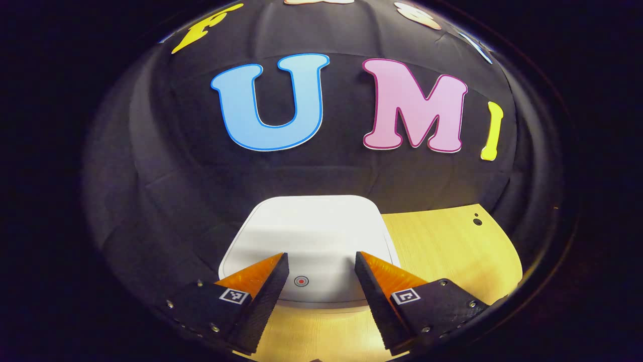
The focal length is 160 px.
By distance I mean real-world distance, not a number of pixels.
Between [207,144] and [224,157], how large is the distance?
8.6 centimetres

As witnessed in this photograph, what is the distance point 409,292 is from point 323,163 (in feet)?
1.45

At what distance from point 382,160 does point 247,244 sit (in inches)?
17.14

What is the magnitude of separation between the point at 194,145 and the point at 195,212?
35.6 centimetres

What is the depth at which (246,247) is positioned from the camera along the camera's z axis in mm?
181

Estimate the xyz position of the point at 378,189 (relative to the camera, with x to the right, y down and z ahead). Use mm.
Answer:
(197, 16, 540)

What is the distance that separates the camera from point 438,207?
1.947 feet

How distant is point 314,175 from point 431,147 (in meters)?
0.40

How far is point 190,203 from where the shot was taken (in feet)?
1.75

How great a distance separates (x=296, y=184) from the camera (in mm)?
522

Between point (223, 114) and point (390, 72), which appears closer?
point (390, 72)

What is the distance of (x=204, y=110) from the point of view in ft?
1.14

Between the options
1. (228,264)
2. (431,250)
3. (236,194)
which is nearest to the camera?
(228,264)

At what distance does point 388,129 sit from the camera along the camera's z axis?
0.40 metres

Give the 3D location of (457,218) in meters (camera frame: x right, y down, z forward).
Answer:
(0.627, 0.172, 0.533)

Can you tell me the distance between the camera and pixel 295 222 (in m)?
0.23

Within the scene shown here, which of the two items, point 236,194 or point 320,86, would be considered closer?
point 320,86

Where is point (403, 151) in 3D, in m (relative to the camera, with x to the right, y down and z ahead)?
(0.251, -0.119, 0.439)

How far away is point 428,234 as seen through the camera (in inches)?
19.61

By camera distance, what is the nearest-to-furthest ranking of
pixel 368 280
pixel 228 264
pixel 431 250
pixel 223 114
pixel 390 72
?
1. pixel 368 280
2. pixel 228 264
3. pixel 390 72
4. pixel 223 114
5. pixel 431 250

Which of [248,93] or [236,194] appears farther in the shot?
[236,194]

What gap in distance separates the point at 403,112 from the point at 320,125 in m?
0.24

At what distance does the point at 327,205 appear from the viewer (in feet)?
0.86
